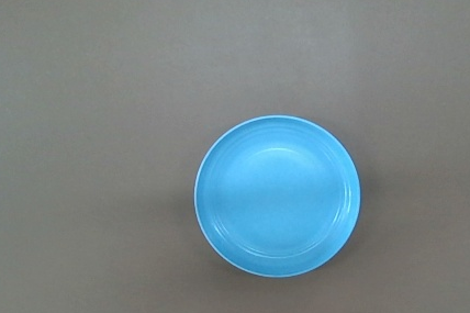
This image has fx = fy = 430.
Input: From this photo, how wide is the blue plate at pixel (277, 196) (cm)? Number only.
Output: 19.8
